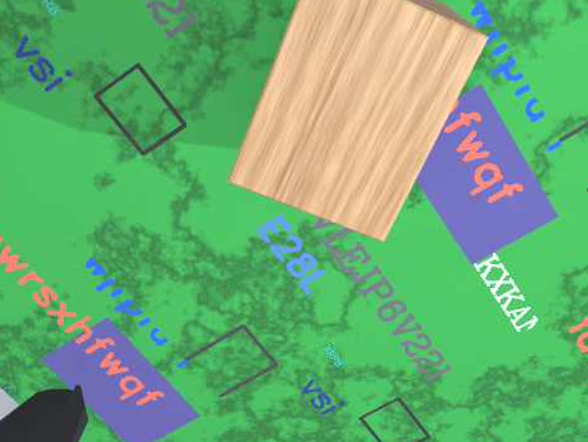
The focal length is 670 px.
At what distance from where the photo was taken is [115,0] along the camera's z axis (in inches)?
9.63

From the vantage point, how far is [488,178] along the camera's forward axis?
0.265m

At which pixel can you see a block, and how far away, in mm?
(355, 97), 183 mm

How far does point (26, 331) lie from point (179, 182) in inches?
4.10

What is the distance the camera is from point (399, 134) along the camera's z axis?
0.187 m

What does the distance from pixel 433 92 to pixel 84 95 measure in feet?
0.469

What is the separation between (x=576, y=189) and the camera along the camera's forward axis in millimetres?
266

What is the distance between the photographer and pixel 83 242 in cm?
28.7

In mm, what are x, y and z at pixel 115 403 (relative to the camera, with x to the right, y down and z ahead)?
(-84, 87, 322)

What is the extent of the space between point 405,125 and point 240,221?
11.1 centimetres

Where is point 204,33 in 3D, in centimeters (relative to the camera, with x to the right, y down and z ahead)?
(-3.3, -6.9, 24.8)

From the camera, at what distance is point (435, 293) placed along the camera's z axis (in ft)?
0.948

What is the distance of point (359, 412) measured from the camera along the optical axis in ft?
1.043

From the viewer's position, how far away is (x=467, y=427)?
0.319 metres

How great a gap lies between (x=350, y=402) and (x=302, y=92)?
18.1 centimetres
